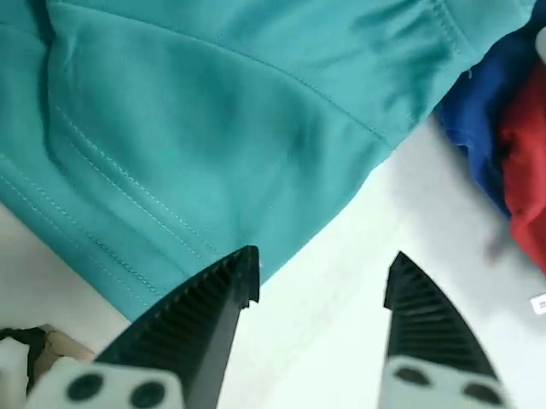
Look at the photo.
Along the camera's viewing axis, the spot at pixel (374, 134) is 181 mm out.
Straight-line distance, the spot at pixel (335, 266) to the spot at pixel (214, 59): 110 mm.
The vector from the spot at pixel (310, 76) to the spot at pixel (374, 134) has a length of 41 mm.
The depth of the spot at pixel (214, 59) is 157 mm.
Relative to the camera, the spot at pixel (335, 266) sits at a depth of 190 mm.
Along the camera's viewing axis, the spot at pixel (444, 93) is 174 mm out.
